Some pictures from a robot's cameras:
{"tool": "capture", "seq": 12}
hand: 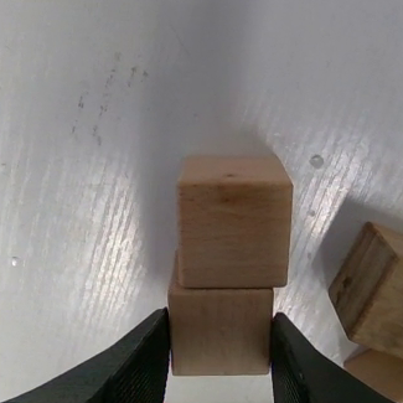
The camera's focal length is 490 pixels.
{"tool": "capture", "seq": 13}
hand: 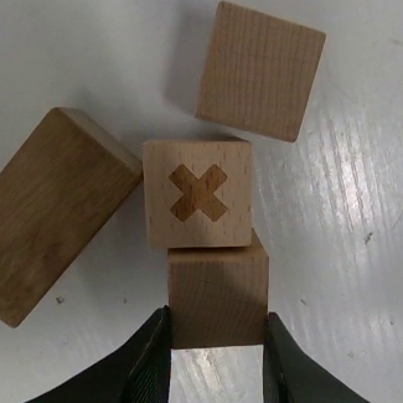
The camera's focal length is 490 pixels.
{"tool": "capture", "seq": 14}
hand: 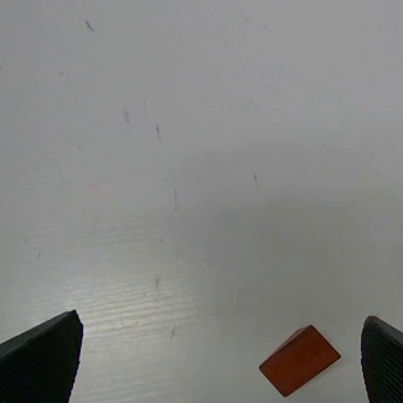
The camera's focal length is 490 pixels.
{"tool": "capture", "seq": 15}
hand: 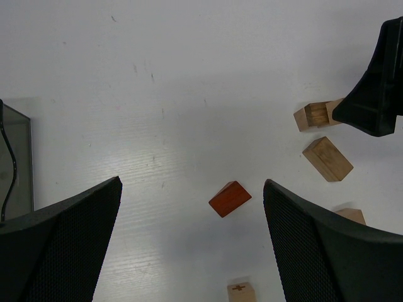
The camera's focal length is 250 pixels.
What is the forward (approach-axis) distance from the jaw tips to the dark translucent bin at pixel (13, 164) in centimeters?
around 9.4 centimeters
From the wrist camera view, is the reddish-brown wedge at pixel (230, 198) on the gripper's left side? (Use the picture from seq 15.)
no
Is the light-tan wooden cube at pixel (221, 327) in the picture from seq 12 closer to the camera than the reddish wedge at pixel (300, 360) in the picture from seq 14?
yes
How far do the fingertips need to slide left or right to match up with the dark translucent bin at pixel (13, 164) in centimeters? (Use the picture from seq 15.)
left 22.4 centimeters
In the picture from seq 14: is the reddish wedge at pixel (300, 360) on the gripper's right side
yes
